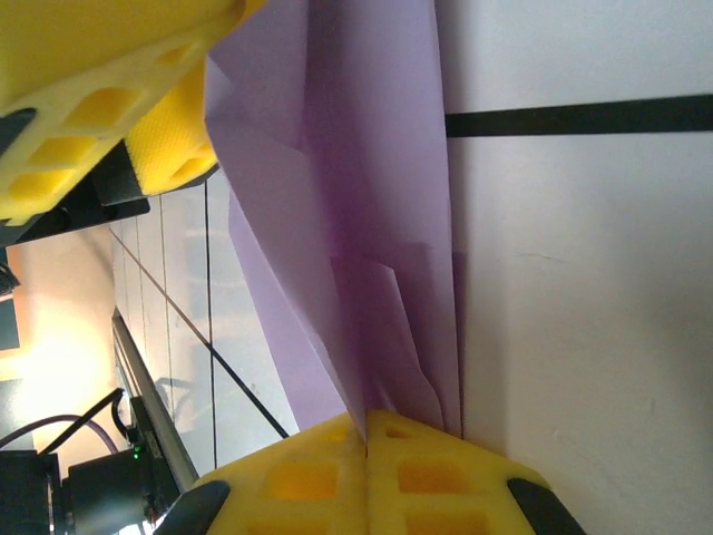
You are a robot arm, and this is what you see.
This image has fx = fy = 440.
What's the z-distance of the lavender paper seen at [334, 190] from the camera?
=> Close to 10 centimeters.
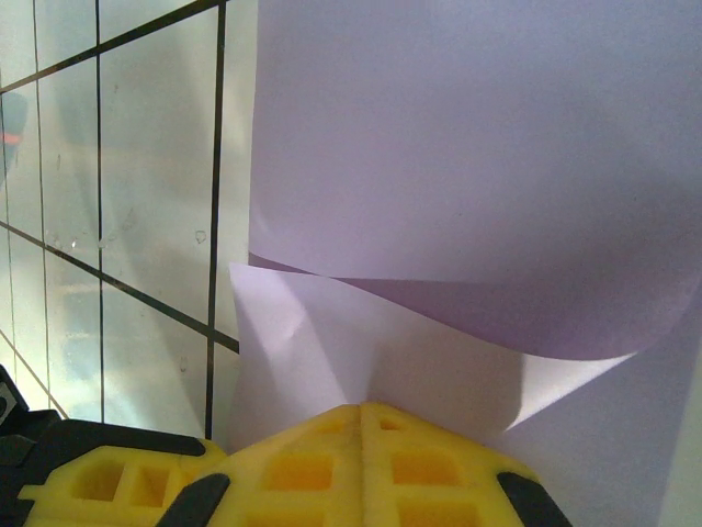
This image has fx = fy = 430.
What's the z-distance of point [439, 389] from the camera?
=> Close to 8 centimeters.
